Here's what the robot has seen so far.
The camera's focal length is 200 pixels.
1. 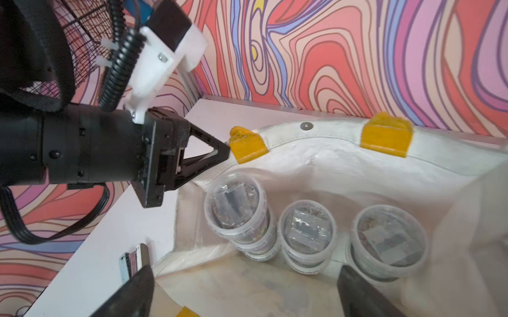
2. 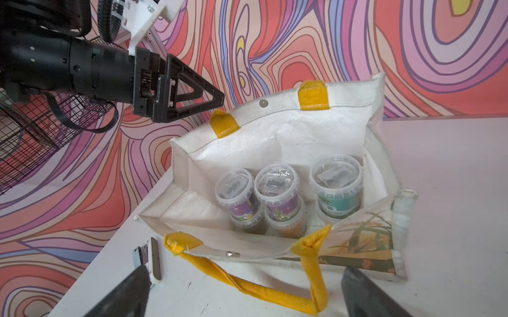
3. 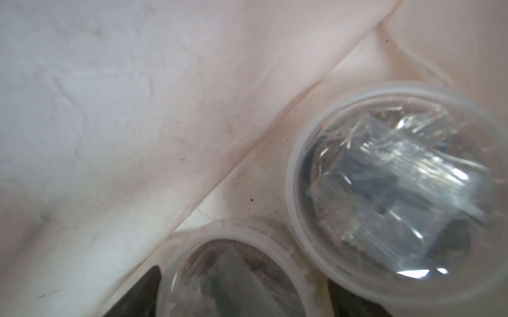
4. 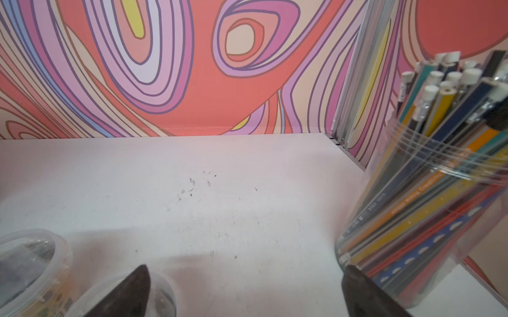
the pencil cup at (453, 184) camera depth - 137 millimetres
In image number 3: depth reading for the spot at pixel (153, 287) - 81 millimetres
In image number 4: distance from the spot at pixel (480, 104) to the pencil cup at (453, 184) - 48 millimetres
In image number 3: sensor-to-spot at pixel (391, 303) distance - 81 millimetres
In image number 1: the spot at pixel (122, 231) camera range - 463 millimetres
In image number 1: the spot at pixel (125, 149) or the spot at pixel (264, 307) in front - The spot at pixel (125, 149)
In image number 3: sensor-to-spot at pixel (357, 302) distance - 75 millimetres
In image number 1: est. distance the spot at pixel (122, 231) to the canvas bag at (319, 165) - 464 millimetres
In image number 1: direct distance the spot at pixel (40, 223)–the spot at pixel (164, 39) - 565 millimetres
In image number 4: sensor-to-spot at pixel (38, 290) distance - 125 millimetres
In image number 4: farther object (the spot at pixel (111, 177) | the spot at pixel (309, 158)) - The spot at pixel (309, 158)
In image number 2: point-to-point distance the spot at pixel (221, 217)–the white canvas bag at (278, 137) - 165 millimetres
